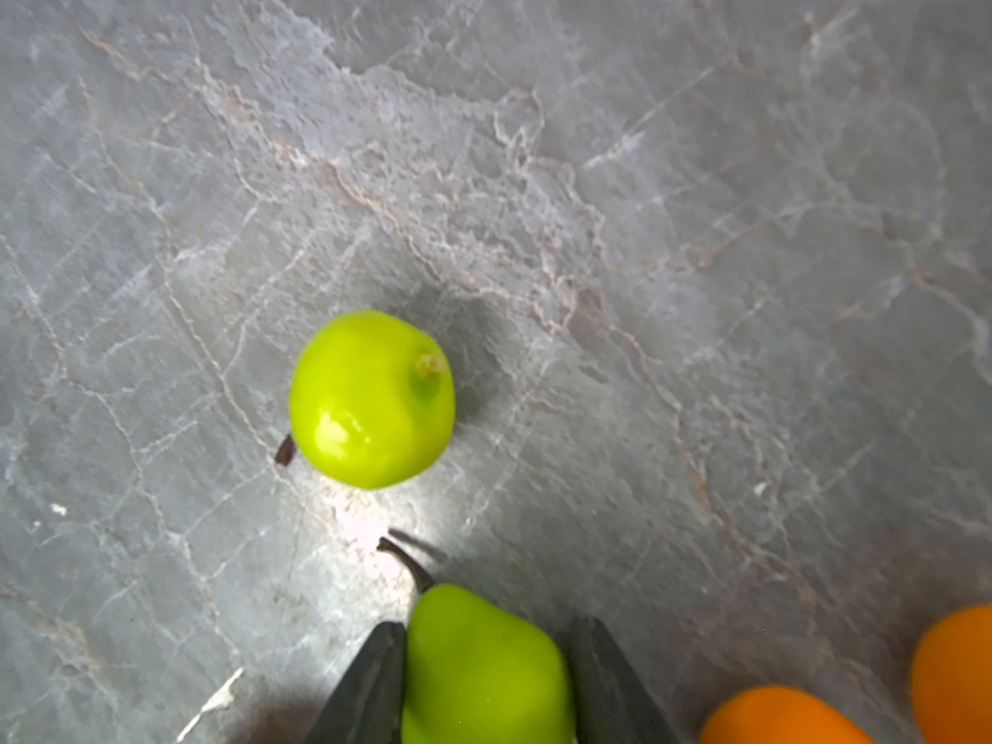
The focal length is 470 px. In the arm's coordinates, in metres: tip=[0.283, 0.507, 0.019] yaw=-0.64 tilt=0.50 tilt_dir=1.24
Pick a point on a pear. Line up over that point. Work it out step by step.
Pear: pixel (483, 691)
Where the gripper would land: (489, 644)
Error right in the picture ≈ 0.003 m
Error up in the picture ≈ 0.003 m
Picture right, in the arm's axes = (cos(yaw), sin(yaw)) = (cos(-0.64), sin(-0.64)) = (0.802, -0.597)
Picture up, in the arm's axes = (-sin(yaw), cos(yaw)) = (0.597, 0.802)
Move = error right × picture right + error up × picture up = 0.003 × (0.802, -0.597) + 0.003 × (0.597, 0.802) = (0.004, 0.001) m
Target = tip + move = (0.283, 0.507) + (0.004, 0.001) = (0.287, 0.508) m
Length of the move = √(0.004² + 0.001²) = 0.004 m
Lined up to begin with (within 0.02 m)? 0.004 < 0.02, so yes
